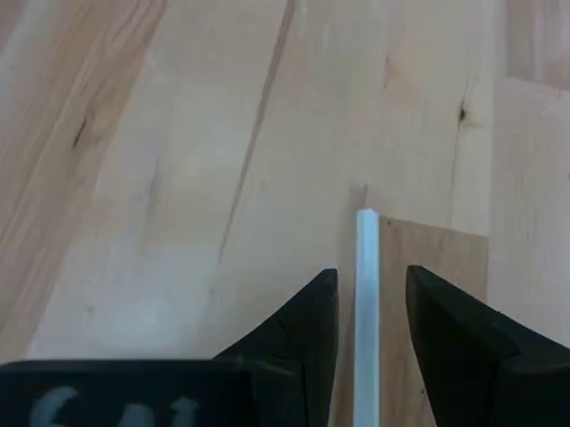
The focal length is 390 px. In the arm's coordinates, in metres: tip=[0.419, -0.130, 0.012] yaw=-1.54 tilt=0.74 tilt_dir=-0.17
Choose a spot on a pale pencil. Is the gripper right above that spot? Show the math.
Pale pencil: at (366, 320)
Where the gripper would land: (361, 290)
Offset right in the image: about 0.002 m
Offset up in the image: about -0.009 m
Image right, in the arm's axes = (cos(yaw), sin(yaw)) = (cos(-1.54), sin(-1.54)) = (0.031, -1.000)
Image up, in the arm's axes = (-sin(yaw), cos(yaw)) = (1.000, 0.031)
Move = offset right * image right + offset up * image up = 0.002 * (0.031, -1.000) + (-0.009) * (1.000, 0.031) = (-0.009, -0.002) m
Goal = tip + move = (0.419, -0.130) + (-0.009, -0.002) = (0.410, -0.132) m
Length of the move = sqrt((-0.009)^2 + (-0.002)^2) = 0.009 m
Lined up (within 0.02 m)? 0.009 < 0.02, so yes
